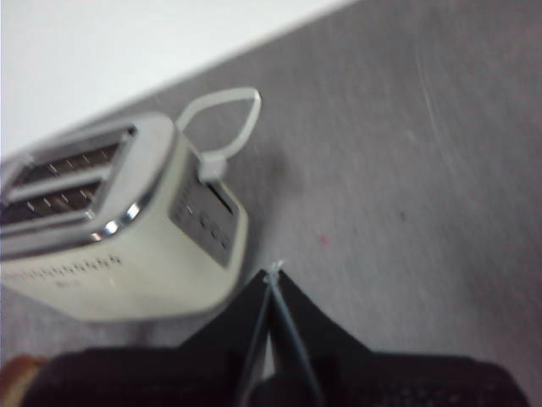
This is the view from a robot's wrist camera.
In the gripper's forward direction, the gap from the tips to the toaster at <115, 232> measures 156 millimetres.
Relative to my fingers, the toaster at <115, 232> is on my left.
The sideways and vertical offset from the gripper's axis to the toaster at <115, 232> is 127 millimetres left and 59 millimetres down.
